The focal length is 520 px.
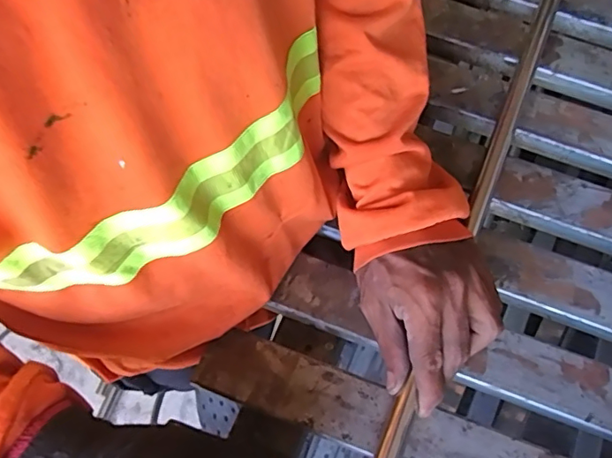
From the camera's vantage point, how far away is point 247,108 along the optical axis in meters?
0.27

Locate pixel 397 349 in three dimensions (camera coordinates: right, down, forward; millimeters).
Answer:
(66, 86, 360)

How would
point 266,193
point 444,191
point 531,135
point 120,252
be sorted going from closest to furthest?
point 120,252
point 266,193
point 444,191
point 531,135

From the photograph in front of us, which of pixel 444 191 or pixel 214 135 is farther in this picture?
pixel 444 191

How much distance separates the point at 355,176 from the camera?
37.8 centimetres

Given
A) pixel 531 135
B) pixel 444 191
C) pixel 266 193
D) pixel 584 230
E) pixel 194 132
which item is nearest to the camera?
pixel 194 132

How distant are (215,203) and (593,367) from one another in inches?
11.66

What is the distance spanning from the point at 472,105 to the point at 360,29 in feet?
0.56

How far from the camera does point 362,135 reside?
1.189 feet

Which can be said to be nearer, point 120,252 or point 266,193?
point 120,252

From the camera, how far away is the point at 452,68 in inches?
19.08

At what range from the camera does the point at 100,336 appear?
380mm

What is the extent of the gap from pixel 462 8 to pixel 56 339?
0.46 metres

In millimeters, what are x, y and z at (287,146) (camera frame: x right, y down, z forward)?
(-9, -48, 312)

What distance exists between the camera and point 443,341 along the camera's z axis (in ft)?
1.12

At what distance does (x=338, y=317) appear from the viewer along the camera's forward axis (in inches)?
15.80

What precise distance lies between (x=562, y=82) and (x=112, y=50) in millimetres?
422

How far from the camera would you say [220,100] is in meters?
0.26

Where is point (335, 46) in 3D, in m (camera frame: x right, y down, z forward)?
(0.021, -0.119, 0.347)

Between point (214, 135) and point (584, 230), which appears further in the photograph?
point (584, 230)

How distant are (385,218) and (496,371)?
144 mm

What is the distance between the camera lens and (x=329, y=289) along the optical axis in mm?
410

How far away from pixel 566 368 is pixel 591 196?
0.15 meters
